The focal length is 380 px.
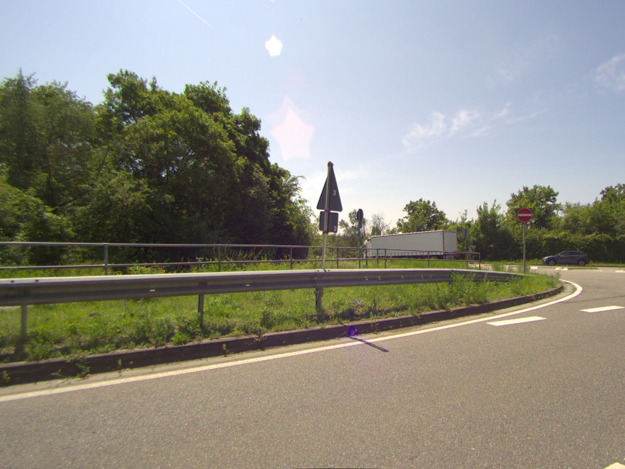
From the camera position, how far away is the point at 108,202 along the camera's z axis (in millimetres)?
17792

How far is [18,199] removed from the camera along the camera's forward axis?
17096mm

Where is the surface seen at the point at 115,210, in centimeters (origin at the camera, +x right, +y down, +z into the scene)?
(-837, -97, 1708)

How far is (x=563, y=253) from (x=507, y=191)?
19.3 metres

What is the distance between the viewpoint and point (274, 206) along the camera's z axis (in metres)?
28.6

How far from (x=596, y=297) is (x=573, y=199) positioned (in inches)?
1893

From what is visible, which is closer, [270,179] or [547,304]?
[547,304]

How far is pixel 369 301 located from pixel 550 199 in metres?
53.9

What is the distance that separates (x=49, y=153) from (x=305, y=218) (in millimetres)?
16233

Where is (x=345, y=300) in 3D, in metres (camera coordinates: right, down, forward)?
(0.63, 1.19, 7.20)

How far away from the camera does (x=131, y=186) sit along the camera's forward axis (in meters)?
17.7

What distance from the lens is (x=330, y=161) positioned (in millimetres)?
6550

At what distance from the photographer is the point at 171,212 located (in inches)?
834

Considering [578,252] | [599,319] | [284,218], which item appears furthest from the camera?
[578,252]

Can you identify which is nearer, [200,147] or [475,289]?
[475,289]

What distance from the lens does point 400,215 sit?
207 feet

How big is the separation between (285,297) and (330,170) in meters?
2.46

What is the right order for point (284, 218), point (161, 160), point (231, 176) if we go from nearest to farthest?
point (161, 160)
point (231, 176)
point (284, 218)

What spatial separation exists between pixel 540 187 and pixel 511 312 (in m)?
51.3

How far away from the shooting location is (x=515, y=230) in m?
45.9

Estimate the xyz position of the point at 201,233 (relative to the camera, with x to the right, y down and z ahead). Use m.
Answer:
(-5.56, -0.02, 19.84)

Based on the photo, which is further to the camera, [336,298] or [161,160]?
[161,160]

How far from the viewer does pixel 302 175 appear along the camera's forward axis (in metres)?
30.1
